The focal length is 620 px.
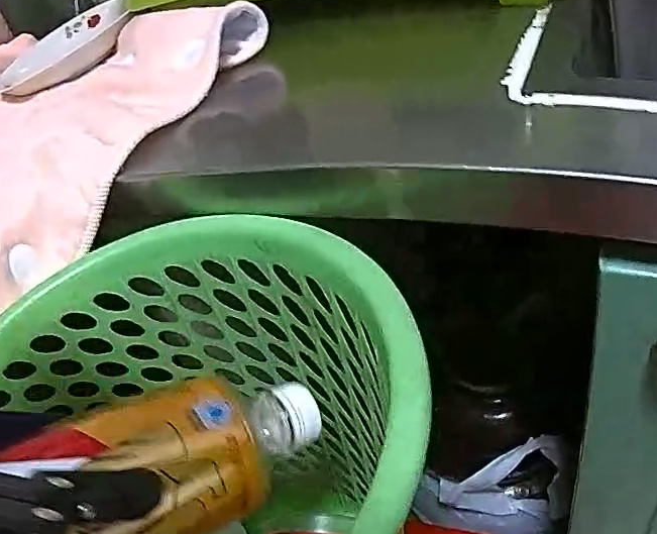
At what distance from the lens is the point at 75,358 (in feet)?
1.157

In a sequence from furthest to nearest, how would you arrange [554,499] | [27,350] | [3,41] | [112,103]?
[3,41], [554,499], [112,103], [27,350]

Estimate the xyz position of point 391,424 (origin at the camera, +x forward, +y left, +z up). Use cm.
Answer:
(20.5, -2.1, -5.3)

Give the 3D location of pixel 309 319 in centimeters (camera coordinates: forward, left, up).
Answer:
(32.8, 1.0, -2.8)

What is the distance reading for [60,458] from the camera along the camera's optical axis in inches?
8.16

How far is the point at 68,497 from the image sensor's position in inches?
6.61

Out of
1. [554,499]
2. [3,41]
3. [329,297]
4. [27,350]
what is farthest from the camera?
[3,41]

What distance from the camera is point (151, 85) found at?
1.365ft

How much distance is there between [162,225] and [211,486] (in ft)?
0.550

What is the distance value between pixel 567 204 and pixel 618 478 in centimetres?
21.4

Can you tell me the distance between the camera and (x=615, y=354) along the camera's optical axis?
0.956ft

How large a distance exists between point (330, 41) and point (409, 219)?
0.206 meters

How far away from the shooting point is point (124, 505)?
192 mm

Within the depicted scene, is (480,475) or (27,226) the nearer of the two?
(27,226)

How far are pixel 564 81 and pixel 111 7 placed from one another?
572 mm

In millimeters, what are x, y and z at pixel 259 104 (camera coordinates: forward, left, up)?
(374, 42, 101)

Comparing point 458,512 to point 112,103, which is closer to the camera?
point 112,103

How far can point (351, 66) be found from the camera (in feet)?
1.263

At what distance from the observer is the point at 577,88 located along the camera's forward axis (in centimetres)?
29.0

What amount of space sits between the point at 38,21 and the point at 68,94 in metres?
0.316

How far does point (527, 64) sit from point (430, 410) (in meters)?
0.218

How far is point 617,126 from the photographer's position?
0.852 feet

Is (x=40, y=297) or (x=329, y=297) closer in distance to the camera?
(x=329, y=297)
